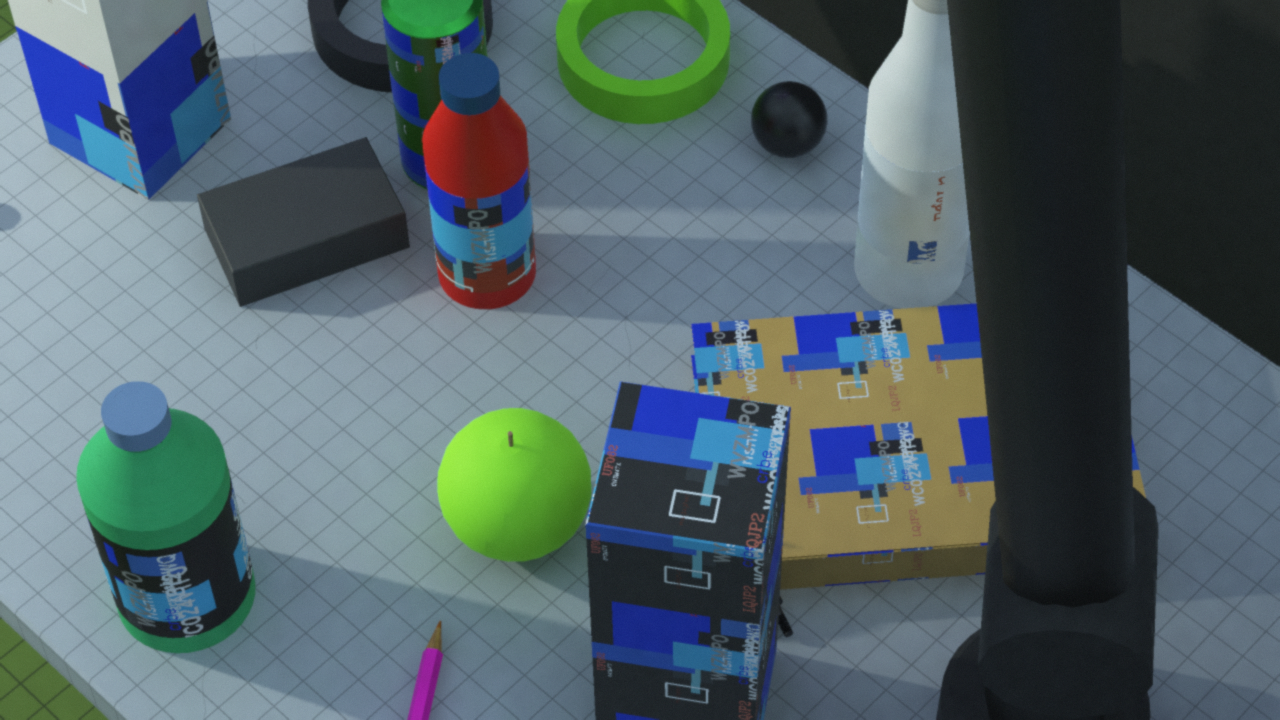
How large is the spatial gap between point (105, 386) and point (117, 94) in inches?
6.11

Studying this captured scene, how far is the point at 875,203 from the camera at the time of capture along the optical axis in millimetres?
1408

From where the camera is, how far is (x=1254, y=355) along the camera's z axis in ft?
4.732

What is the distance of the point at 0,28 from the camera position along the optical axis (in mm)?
2656

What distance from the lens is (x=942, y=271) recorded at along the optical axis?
4.730 feet

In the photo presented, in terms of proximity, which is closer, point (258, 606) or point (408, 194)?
point (258, 606)

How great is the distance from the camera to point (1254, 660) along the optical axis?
4.377ft

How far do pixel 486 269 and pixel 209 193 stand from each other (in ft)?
0.533

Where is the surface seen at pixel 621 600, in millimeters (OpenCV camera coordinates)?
(-8, 104, 1181)

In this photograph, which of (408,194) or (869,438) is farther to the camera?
(408,194)

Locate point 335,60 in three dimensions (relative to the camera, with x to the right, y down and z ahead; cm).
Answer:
(-17.4, -17.1, 155.6)

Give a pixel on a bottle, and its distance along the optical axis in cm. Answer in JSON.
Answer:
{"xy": [479, 188], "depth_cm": 138.3}

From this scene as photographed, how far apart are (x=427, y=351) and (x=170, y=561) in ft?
0.747

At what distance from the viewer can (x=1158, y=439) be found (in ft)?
4.631

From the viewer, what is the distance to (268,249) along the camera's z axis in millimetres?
1452

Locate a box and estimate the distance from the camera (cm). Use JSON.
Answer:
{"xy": [303, 221], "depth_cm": 146.3}

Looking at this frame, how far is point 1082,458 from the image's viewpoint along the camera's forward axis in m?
1.074

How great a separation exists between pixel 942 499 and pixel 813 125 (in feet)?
0.820

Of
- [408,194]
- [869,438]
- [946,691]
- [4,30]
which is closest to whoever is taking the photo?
[946,691]
